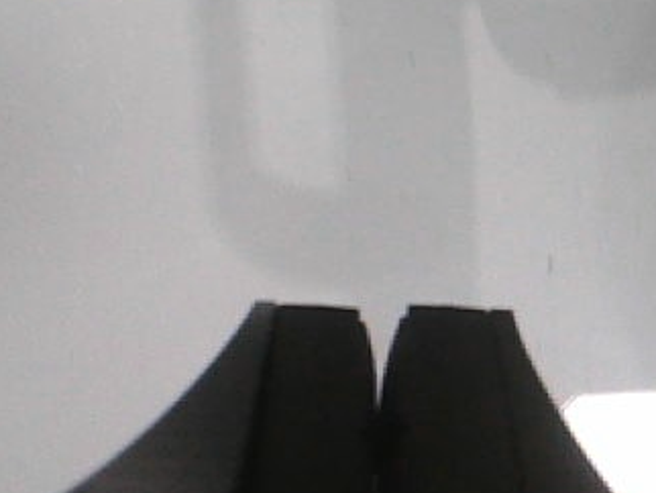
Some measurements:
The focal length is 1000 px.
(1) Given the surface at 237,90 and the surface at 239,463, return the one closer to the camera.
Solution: the surface at 239,463
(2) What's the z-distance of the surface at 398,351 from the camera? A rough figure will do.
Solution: around 10 cm
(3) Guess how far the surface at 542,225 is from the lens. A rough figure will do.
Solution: around 32 cm
